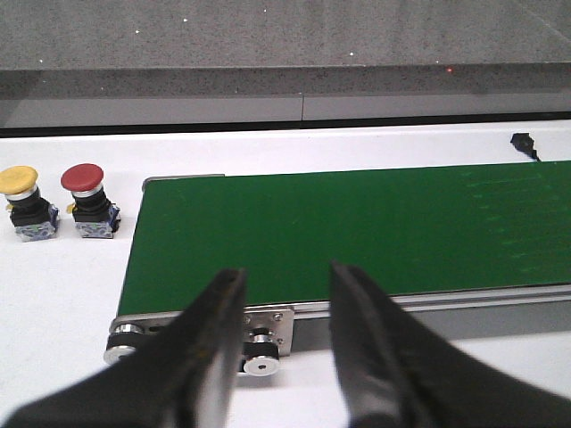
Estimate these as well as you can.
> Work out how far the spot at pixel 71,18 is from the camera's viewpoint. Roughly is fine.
about 65 cm
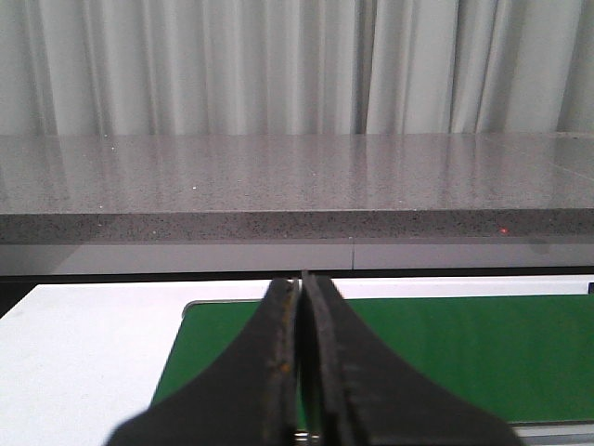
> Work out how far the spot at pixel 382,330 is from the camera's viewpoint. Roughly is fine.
about 37 cm
